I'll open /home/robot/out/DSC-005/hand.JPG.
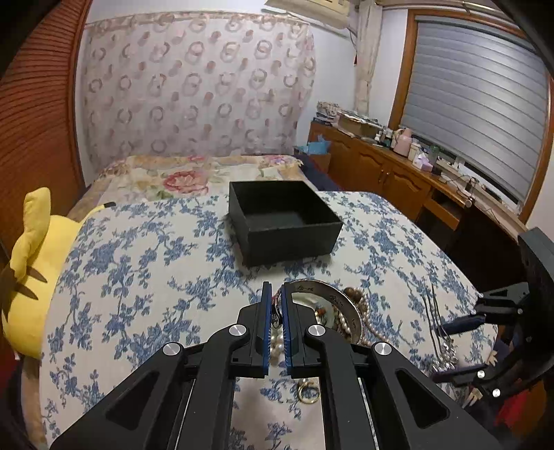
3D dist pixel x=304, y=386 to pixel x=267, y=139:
87.7 inches
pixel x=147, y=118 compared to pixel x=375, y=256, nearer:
pixel x=375, y=256
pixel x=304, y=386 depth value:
6.1 inches
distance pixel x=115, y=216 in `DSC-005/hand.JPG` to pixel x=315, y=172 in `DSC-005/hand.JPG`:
48.2 inches
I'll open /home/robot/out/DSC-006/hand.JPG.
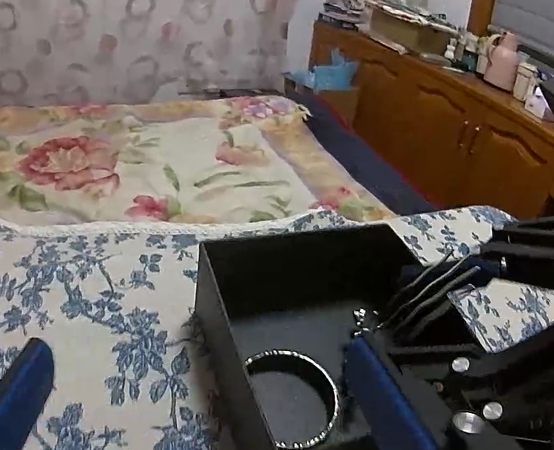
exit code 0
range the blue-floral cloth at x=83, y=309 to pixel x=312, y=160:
36.7 inches
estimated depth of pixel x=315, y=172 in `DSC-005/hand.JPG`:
52.5 inches
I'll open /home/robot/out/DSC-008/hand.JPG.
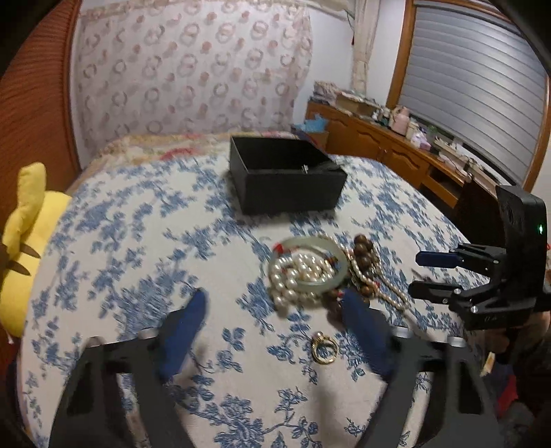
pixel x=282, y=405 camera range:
4.2 inches
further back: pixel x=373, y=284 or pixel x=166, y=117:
pixel x=166, y=117
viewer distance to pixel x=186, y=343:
3.1 inches
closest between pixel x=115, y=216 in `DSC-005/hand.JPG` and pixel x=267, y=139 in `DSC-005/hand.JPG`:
pixel x=115, y=216 in `DSC-005/hand.JPG`
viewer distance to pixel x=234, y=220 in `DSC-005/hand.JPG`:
11.8 inches
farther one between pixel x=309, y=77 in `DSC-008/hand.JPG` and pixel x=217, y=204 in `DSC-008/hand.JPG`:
pixel x=309, y=77 in `DSC-008/hand.JPG`
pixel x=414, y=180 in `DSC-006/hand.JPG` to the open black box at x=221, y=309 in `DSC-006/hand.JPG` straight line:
64.8 inches
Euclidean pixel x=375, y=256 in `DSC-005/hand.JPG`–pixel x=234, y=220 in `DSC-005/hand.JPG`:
9.0 inches
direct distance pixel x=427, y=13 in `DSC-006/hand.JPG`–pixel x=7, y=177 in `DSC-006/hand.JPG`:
70.5 inches
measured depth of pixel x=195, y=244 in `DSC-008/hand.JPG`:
7.9 inches
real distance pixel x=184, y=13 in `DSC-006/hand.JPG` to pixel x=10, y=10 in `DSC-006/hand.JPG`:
32.7 inches
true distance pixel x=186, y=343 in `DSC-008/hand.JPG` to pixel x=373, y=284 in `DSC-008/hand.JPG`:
6.5 inches
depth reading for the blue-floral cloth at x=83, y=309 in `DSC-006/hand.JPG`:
9.2 inches
